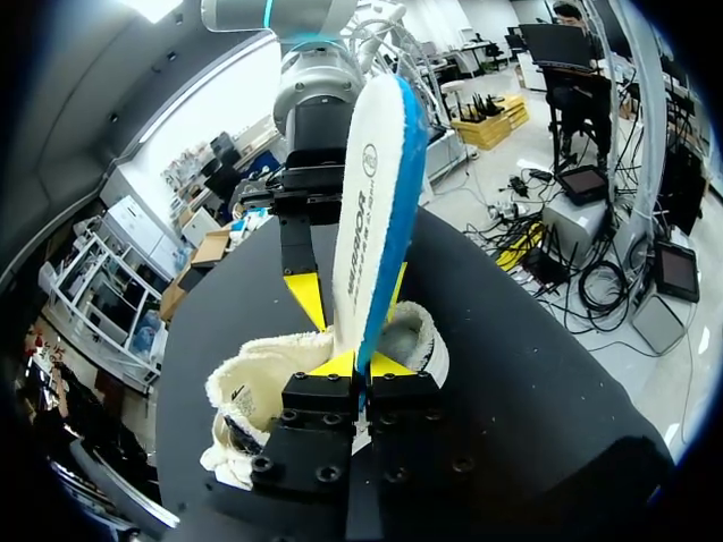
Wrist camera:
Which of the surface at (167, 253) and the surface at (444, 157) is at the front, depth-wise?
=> The surface at (444, 157).
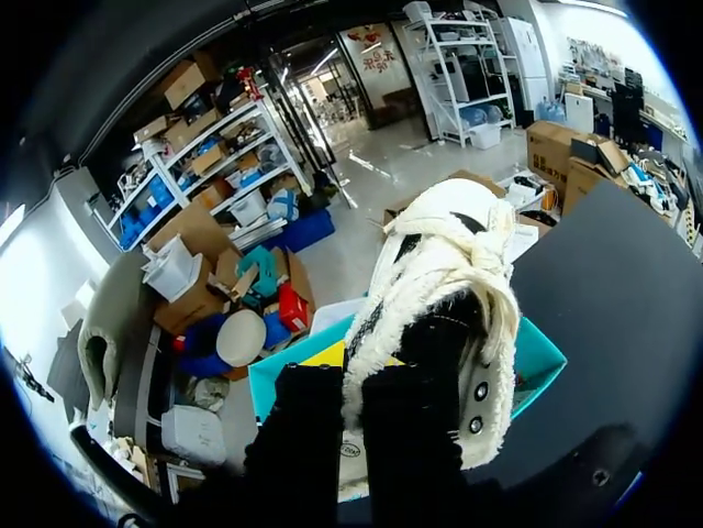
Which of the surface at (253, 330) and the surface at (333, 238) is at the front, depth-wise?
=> The surface at (253, 330).
